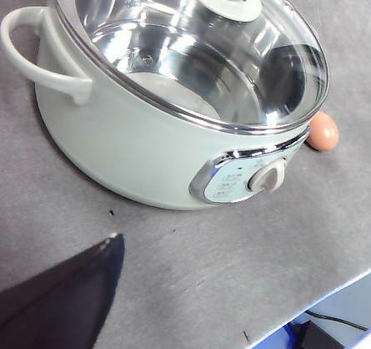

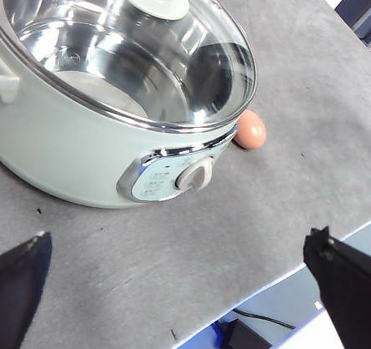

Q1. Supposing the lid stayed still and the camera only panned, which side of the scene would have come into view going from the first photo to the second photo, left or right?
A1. Right.

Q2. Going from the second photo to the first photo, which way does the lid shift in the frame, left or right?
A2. Right.

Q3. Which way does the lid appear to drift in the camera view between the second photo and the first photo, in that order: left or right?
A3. Right.

